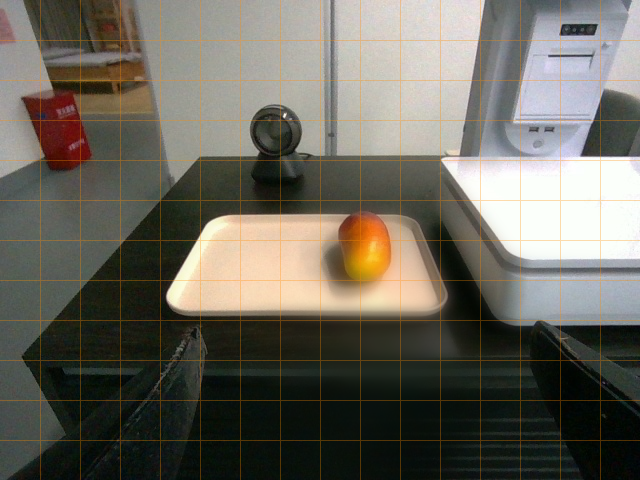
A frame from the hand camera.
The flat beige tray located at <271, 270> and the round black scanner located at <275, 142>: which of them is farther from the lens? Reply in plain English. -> That's the round black scanner.
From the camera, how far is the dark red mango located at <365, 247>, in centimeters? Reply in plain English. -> That's 44.9 centimeters.
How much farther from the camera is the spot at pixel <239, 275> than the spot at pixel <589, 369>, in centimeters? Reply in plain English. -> It's 40.8 centimeters farther away.
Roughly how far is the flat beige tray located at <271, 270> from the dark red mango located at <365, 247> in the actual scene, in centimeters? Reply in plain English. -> Approximately 12.4 centimeters.
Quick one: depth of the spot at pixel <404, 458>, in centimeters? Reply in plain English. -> I'd estimate 42.5 centimeters.
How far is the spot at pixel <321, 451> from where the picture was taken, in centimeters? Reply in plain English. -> Looks like 41.8 centimeters.
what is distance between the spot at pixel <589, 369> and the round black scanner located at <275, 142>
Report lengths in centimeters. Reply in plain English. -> About 69.9 centimeters apart.
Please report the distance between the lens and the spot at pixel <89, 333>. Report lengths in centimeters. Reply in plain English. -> The depth is 40.4 centimeters.
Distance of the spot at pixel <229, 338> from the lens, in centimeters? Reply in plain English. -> Close to 39.8 centimeters.
